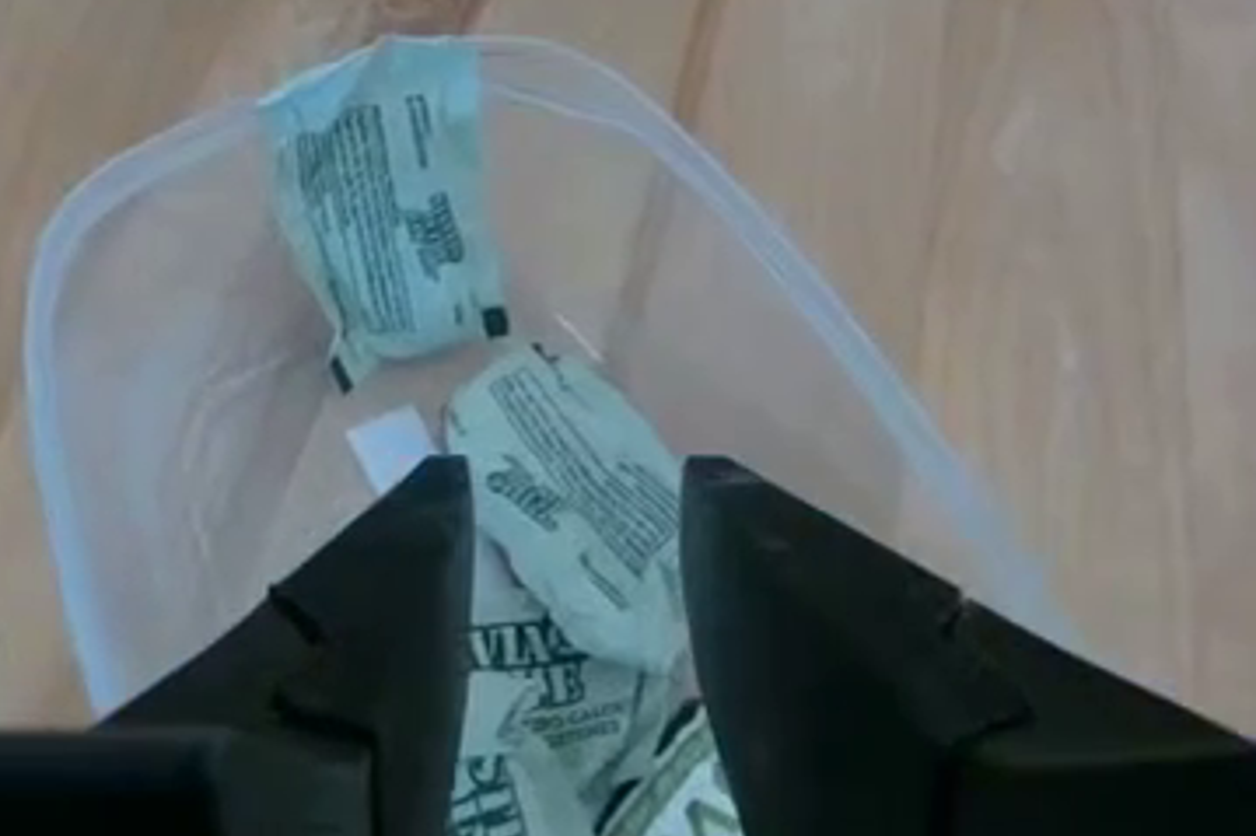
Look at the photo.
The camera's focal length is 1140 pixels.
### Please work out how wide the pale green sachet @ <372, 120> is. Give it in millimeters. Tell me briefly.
I'd put it at 31 millimeters.

